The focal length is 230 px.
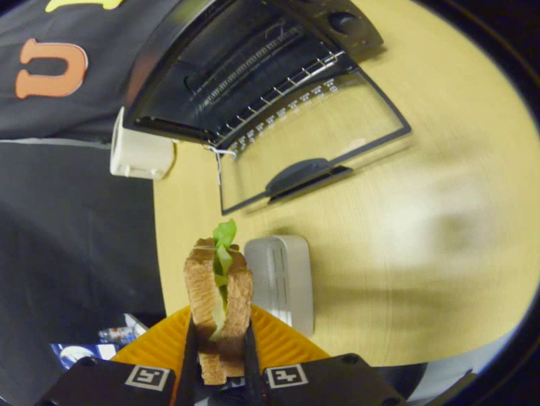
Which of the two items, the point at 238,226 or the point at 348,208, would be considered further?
the point at 238,226

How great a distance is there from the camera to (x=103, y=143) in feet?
2.443

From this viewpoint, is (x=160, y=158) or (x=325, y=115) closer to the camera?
(x=325, y=115)

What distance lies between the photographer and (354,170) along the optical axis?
22.8cm

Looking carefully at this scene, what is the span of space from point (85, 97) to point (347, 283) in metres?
0.928

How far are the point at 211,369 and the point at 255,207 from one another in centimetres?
24.9

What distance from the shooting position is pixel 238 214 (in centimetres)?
34.2

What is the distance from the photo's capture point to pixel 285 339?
9.2 centimetres

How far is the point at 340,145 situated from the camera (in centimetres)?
23.7

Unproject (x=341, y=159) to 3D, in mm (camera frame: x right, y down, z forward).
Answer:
(74, -50, 217)

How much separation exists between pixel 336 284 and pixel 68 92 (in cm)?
94.8

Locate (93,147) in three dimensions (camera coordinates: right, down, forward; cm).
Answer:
(-73.2, -29.8, 71.5)

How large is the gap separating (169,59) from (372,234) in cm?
28.3

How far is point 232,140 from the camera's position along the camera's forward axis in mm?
339

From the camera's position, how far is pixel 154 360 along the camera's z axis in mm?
62

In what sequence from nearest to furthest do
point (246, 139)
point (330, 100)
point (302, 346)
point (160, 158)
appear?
point (302, 346) < point (330, 100) < point (246, 139) < point (160, 158)

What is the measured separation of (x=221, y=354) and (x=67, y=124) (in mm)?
1000

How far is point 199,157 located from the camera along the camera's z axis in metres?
0.444

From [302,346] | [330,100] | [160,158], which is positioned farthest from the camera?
[160,158]

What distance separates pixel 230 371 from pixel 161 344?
5.2 centimetres

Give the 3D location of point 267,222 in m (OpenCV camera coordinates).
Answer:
(-0.002, 0.030, 0.300)

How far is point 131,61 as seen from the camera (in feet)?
1.503

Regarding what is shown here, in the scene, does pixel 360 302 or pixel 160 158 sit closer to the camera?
pixel 360 302
